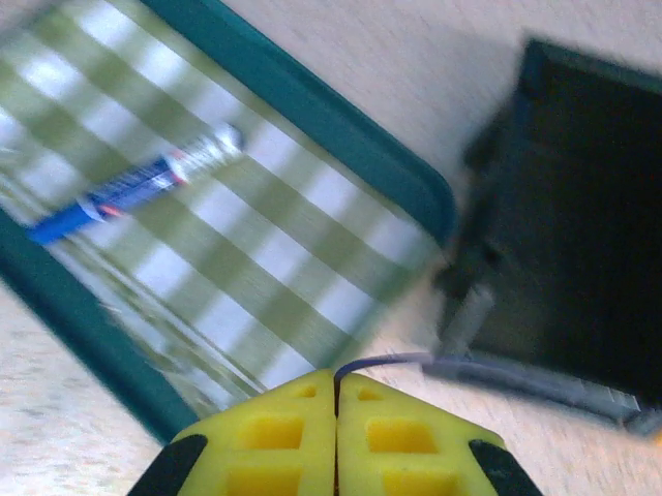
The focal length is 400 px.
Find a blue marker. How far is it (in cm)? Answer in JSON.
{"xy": [137, 186], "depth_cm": 23.0}
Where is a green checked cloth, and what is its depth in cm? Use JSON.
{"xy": [256, 273], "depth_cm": 23.7}
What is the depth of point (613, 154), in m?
0.258
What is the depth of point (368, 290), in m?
0.232
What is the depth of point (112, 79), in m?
0.264
